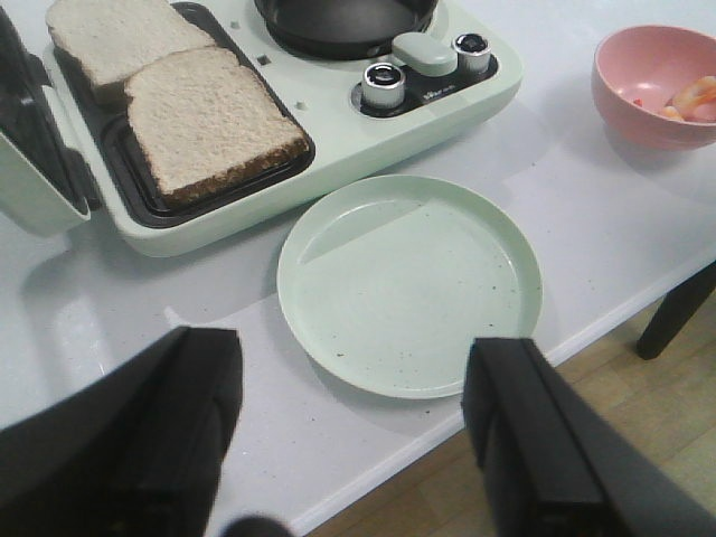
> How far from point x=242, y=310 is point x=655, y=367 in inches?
43.4in.
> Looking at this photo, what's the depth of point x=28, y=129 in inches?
12.4in.
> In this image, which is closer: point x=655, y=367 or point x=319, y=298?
Point x=319, y=298.
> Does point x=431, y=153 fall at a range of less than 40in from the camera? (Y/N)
Y.
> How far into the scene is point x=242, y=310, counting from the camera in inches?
15.5in.
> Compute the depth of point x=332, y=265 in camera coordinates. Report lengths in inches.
16.1in.
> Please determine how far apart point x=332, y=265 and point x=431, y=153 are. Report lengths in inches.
5.8in.
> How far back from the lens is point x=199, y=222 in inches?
14.3in.
